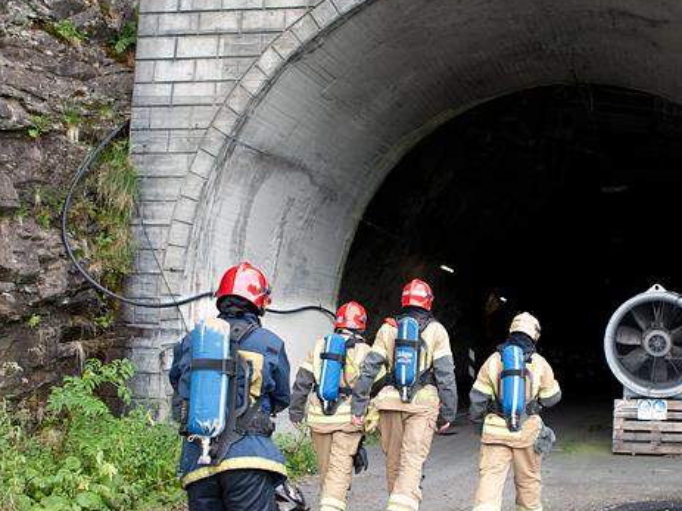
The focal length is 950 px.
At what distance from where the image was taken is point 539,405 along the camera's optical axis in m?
6.67

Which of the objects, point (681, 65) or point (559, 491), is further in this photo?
point (681, 65)

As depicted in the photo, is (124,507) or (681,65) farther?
(681,65)

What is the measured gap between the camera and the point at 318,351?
7.09 m

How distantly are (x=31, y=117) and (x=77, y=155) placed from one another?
1.96 ft

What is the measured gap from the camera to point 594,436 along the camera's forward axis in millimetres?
13397

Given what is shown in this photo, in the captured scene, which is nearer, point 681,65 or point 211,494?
point 211,494

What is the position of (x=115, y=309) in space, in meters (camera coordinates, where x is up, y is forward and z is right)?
(-0.56, 10.03, -2.28)

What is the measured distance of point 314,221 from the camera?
11.7m

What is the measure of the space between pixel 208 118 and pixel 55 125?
1497 millimetres

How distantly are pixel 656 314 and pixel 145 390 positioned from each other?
6.23 m

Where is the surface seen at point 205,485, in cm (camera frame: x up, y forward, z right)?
(-99, 418, -58)

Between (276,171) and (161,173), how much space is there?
1251 mm

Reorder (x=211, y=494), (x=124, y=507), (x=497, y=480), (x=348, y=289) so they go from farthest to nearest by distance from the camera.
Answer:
1. (x=348, y=289)
2. (x=124, y=507)
3. (x=497, y=480)
4. (x=211, y=494)

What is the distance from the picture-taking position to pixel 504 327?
2317 centimetres

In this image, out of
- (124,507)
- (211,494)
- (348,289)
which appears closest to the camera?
(211,494)

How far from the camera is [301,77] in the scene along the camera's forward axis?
33.7ft

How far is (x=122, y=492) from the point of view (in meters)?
7.90

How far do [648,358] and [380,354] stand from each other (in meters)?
5.89

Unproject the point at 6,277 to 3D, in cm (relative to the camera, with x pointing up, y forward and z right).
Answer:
(-19, 866, -289)

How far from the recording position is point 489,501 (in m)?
6.29

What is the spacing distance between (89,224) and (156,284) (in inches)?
35.3

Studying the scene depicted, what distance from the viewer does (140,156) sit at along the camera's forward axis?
10.4 m
